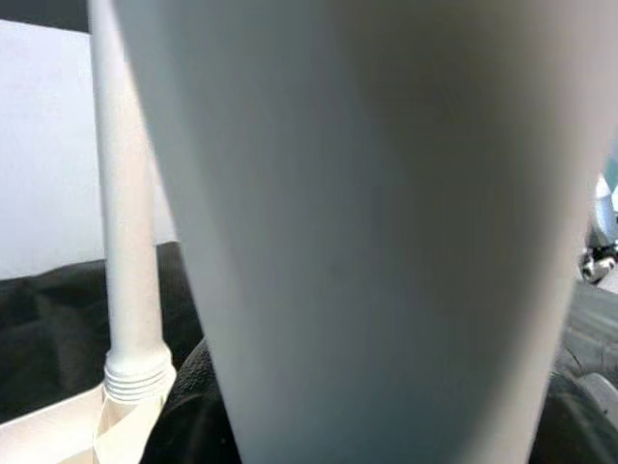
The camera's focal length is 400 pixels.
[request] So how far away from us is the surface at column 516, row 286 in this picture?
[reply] It's about 5 centimeters away.
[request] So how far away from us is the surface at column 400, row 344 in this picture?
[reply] It's about 5 centimeters away.
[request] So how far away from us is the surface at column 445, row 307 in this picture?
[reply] It's about 5 centimeters away.
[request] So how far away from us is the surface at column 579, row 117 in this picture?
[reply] It's about 8 centimeters away.
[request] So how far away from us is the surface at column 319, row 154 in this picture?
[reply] It's about 4 centimeters away.
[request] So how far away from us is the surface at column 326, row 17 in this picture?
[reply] It's about 4 centimeters away.
